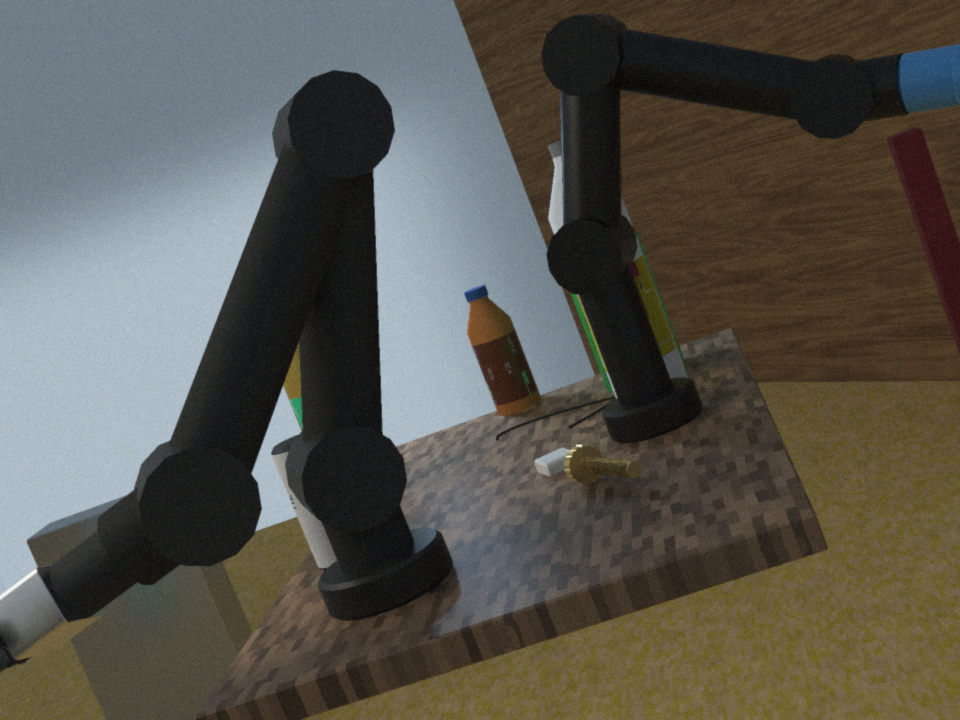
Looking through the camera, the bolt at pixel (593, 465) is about 1.28 m away.
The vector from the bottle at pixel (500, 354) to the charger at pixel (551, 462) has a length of 0.41 m.
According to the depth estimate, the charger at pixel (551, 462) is 1.39 m from the camera.
